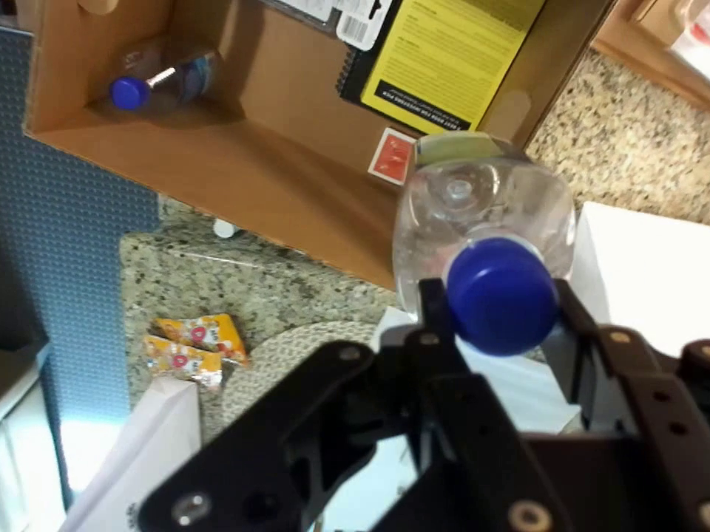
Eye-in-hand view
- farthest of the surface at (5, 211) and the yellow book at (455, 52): The surface at (5, 211).
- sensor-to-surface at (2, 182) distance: 180 cm.
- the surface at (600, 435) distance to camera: 10 cm.
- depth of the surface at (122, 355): 214 cm.
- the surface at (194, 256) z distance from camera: 70 cm.
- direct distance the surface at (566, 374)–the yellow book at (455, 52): 54 cm.
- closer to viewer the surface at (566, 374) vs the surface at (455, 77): The surface at (566, 374).
